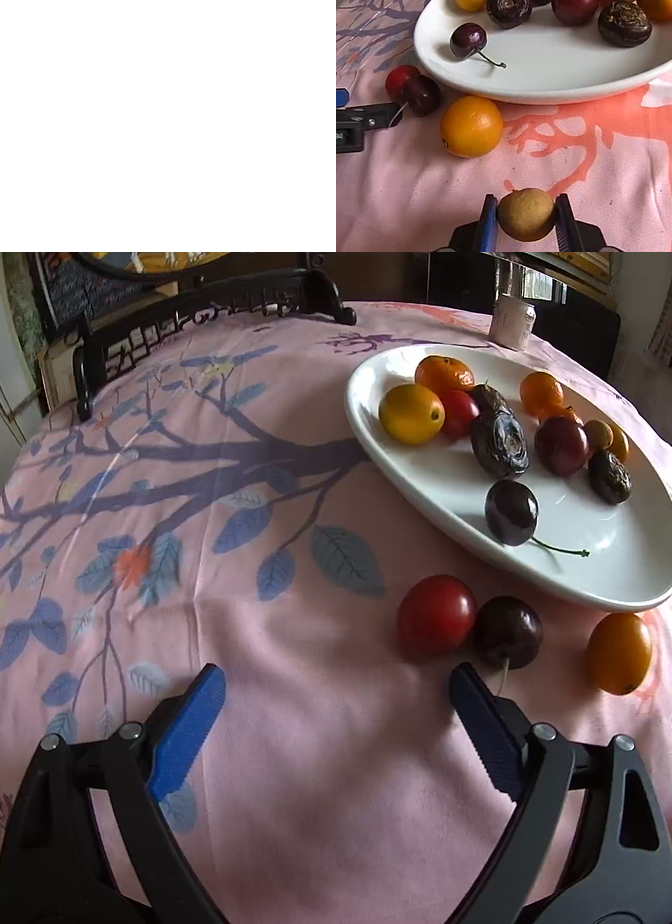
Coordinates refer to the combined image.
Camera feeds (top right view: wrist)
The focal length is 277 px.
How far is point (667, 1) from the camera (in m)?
0.180
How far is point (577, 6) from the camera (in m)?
0.200
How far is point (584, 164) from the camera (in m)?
0.153
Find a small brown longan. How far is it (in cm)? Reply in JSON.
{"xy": [527, 215], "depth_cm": 10.9}
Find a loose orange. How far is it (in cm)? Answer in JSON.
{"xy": [472, 126], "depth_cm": 14.9}
